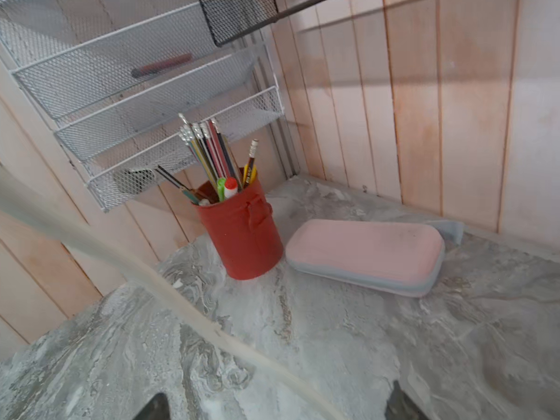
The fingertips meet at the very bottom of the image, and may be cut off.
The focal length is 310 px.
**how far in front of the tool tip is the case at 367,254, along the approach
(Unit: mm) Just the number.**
226

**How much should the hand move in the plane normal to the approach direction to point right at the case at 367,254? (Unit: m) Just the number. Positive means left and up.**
-0.090, -0.080

